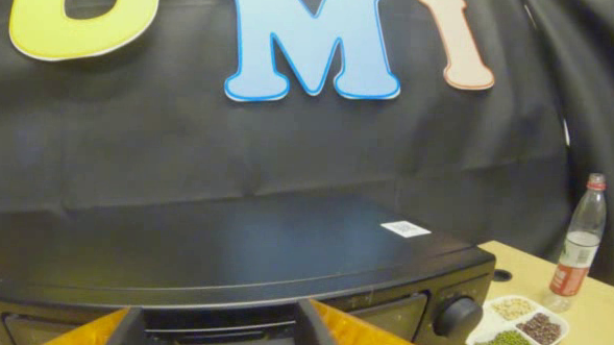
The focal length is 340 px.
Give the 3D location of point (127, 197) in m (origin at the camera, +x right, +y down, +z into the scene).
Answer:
(-0.294, 0.050, 0.495)

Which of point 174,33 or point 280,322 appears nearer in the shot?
point 280,322

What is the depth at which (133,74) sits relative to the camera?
1.590 feet

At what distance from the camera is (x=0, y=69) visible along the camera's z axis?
1.228ft

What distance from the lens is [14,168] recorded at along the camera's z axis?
404 mm

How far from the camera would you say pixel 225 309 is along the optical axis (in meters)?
0.163

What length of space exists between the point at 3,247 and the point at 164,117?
41.7 centimetres

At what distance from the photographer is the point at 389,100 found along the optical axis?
25.83 inches

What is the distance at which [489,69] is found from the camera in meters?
0.775

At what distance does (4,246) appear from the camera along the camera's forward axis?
1.323ft

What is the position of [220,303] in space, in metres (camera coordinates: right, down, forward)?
(-0.043, 0.082, 0.165)

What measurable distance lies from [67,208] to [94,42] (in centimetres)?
34.0

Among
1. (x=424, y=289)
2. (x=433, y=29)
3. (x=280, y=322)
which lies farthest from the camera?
(x=433, y=29)

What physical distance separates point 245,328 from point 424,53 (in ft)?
2.412

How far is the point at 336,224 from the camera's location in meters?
0.327

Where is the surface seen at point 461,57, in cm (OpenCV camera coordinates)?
(41.1, -31.0, 73.8)

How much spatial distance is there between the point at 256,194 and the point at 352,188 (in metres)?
0.183

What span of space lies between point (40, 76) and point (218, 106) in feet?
1.077

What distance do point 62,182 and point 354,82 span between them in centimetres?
57.7

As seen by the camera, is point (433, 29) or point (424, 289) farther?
point (433, 29)

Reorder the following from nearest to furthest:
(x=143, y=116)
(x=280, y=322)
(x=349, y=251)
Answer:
(x=280, y=322) → (x=349, y=251) → (x=143, y=116)

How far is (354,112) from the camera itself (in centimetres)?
62.9

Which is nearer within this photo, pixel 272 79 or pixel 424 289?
pixel 424 289
